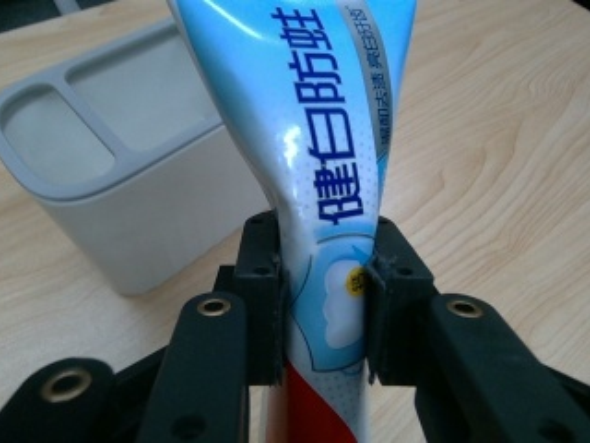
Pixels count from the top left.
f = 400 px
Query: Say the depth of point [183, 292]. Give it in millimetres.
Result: 247 millimetres.
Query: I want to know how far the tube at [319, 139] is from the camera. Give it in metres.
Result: 0.082 metres.
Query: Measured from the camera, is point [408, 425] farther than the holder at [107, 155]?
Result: Yes.
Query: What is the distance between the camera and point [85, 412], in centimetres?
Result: 5.1 centimetres.
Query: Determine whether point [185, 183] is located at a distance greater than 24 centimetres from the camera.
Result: No.
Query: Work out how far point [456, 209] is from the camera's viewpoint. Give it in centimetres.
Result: 30.4 centimetres.
